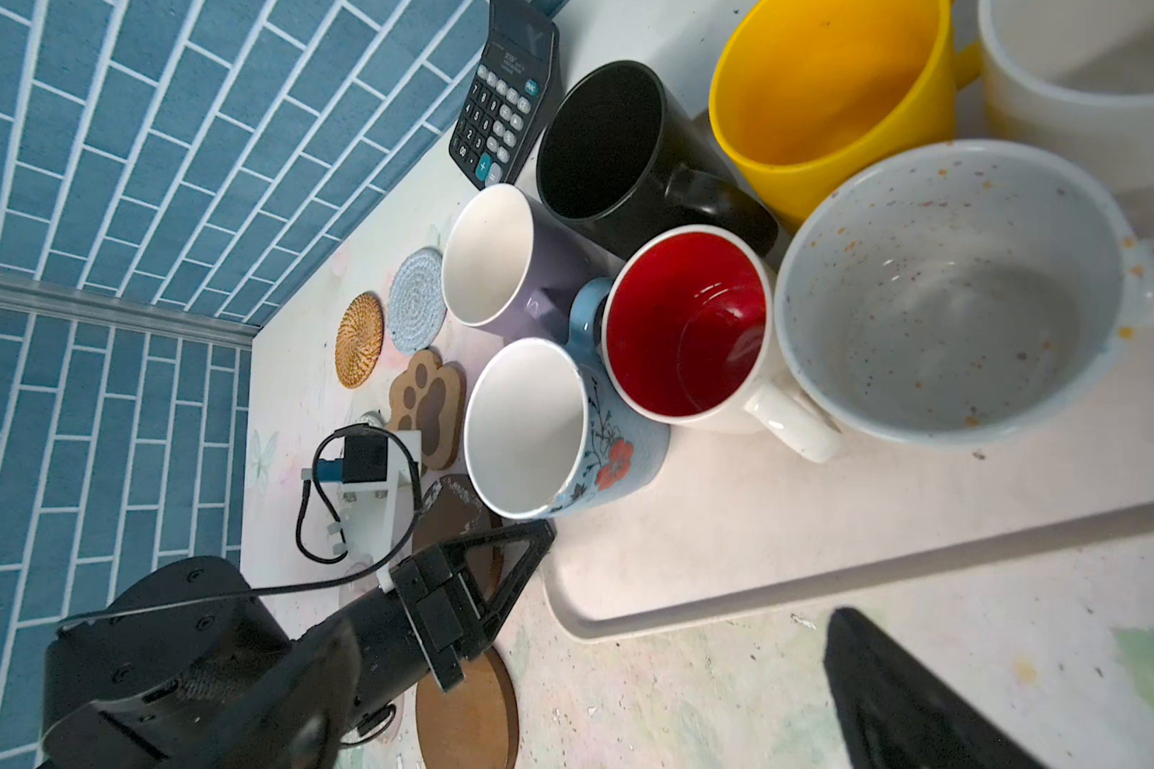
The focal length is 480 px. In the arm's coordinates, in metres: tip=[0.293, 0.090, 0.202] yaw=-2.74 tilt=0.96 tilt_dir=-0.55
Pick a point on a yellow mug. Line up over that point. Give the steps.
Yellow mug: pixel (859, 9)
Spot straight below the gripper: (827, 556)
Gap right in the image ≈ 0.059 m
Gap up in the image ≈ 0.205 m
Image right, in the arm's axes = (cos(yaw), sin(yaw)) = (cos(-2.74), sin(-2.74)) = (-0.920, -0.391)
Image up, in the arm's axes = (-sin(yaw), cos(yaw)) = (0.391, -0.920)
Move = gap right × image right + gap up × image up = 0.059 × (-0.920, -0.391) + 0.205 × (0.391, -0.920) = (0.026, -0.212) m
New position = tip + move = (0.293, 0.090) + (0.026, -0.212) = (0.319, -0.122) m
Distance to move = √(0.026² + (-0.212)²) = 0.214 m
Lined up before the move (within 0.02 m)? 0.214 ≥ 0.02, so no
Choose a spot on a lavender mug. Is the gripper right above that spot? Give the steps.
Lavender mug: pixel (547, 268)
Spot straight below the gripper: (827, 556)
Gap right in the image ≈ -0.108 m
Gap up in the image ≈ 0.146 m
Image right, in the arm's axes = (cos(yaw), sin(yaw)) = (cos(-2.74), sin(-2.74)) = (-0.920, -0.391)
Image up, in the arm's axes = (-sin(yaw), cos(yaw)) = (0.391, -0.920)
Move = gap right × image right + gap up × image up = -0.108 × (-0.920, -0.391) + 0.146 × (0.391, -0.920) = (0.156, -0.092) m
New position = tip + move = (0.293, 0.090) + (0.156, -0.092) = (0.449, -0.002) m
Distance to move = √(0.156² + (-0.092)²) = 0.181 m
Lined up (within 0.02 m)? 0.181 ≥ 0.02, so no
